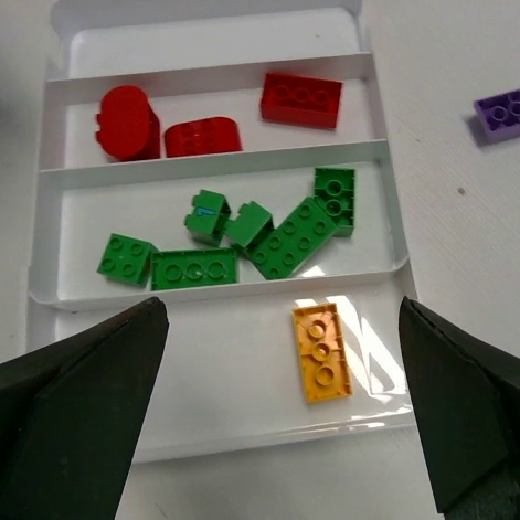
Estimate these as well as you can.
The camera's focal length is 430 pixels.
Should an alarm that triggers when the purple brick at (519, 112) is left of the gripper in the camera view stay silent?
Yes.
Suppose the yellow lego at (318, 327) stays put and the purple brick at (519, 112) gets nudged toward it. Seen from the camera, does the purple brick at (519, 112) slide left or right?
Left.
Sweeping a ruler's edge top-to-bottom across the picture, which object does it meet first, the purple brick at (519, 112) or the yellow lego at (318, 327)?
The purple brick.
